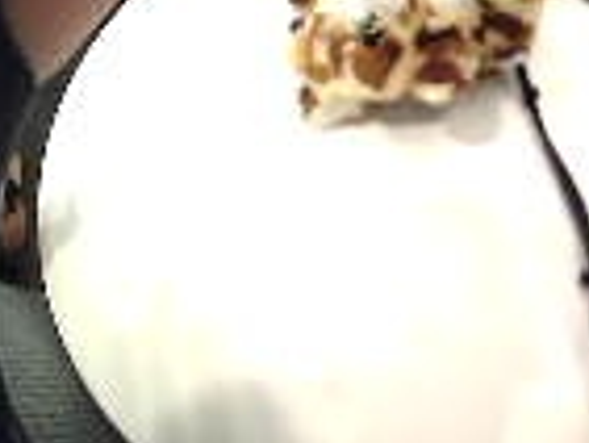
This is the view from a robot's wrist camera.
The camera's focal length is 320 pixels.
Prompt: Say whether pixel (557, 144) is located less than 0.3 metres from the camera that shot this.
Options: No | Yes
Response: Yes

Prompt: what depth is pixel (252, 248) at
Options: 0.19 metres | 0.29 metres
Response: 0.19 metres

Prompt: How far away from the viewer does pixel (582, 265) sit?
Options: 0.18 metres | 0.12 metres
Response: 0.12 metres

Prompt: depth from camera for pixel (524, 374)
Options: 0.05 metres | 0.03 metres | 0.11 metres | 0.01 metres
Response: 0.11 metres

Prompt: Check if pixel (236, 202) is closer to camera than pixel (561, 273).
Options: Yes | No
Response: No

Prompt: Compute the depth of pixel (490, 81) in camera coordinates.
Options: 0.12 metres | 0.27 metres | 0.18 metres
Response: 0.18 metres

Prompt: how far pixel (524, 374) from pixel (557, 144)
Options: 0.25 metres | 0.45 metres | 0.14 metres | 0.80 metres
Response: 0.14 metres

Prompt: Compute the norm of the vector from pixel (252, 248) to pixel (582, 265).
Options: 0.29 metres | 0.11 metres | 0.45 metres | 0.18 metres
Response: 0.18 metres

